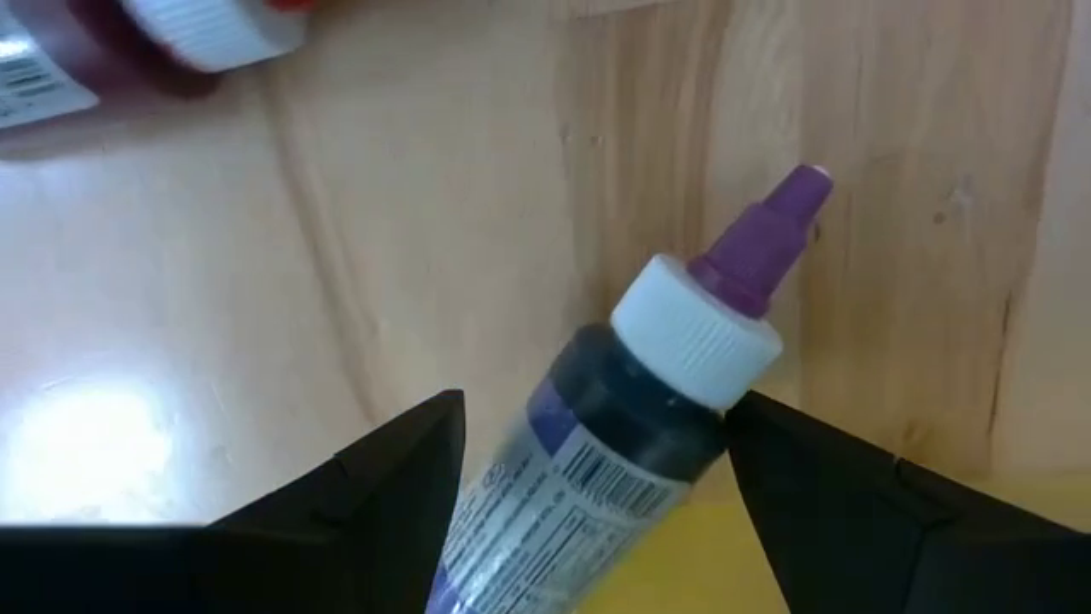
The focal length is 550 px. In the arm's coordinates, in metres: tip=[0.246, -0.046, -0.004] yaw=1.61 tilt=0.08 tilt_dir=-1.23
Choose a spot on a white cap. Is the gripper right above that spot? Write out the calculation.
White cap: at (706, 348)
Where the gripper would land: (601, 408)
Offset right in the image ≈ 0.015 m
Offset up in the image ≈ 0.023 m
Image right, in the arm's axes = (cos(yaw), sin(yaw)) = (cos(1.61), sin(1.61)) = (-0.039, 0.999)
Image up, in the arm's axes = (-sin(yaw), cos(yaw)) = (-0.999, -0.039)
Move = offset right × image right + offset up × image up = 0.015 × (-0.039, 0.999) + 0.023 × (-0.999, -0.039) = (-0.024, 0.014) m
New position = tip + move = (0.246, -0.046) + (-0.024, 0.014) = (0.222, -0.032) m
Length of the move = √((-0.024)² + 0.014²) = 0.028 m
Lined up (within 0.02 m)? 0.028 ≥ 0.02, so no
